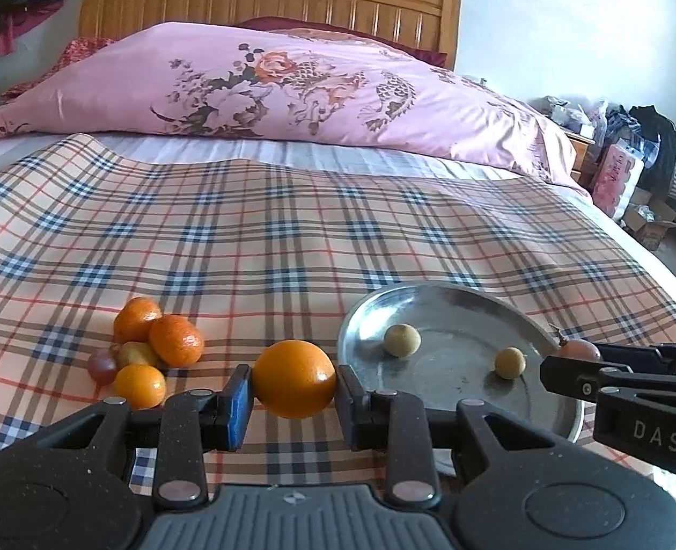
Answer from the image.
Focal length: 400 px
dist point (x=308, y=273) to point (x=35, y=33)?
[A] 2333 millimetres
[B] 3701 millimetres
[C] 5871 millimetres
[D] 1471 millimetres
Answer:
[A]
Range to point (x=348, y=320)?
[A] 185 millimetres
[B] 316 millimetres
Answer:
[B]
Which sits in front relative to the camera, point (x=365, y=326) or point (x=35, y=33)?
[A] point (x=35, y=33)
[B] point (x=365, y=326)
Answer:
[B]
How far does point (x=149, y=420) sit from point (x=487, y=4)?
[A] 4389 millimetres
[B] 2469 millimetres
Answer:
[B]
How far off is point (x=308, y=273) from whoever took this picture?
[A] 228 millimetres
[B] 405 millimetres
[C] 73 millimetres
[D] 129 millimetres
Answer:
[B]
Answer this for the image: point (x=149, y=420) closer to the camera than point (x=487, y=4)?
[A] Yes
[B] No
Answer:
[A]
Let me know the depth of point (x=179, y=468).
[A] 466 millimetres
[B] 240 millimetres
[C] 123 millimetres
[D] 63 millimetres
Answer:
[D]
